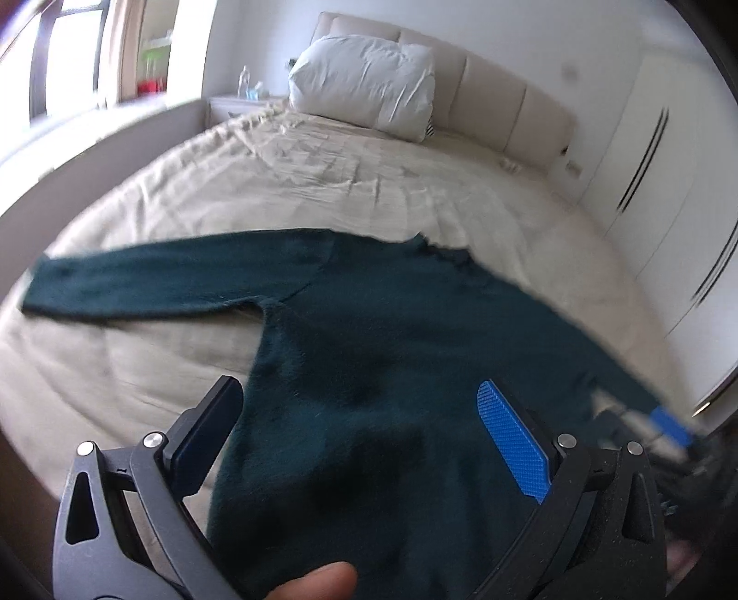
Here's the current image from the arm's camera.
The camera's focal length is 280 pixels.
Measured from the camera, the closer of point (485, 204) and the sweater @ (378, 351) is the sweater @ (378, 351).
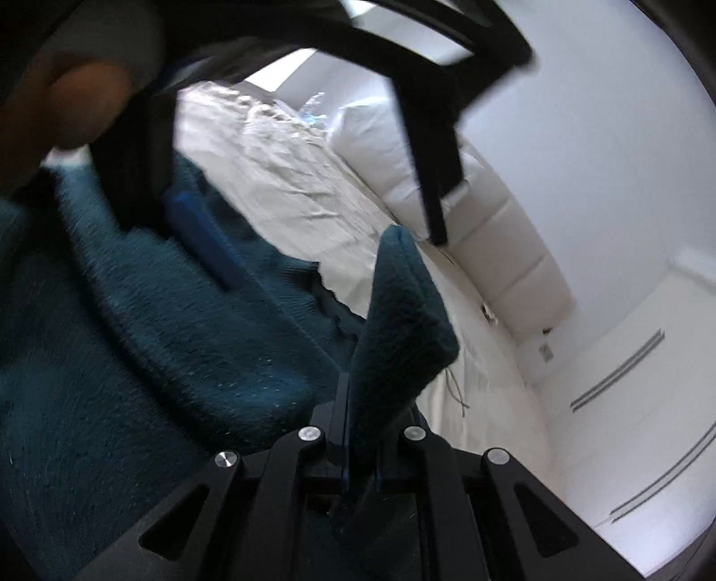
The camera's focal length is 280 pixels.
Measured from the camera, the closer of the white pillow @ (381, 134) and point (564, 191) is the white pillow @ (381, 134).
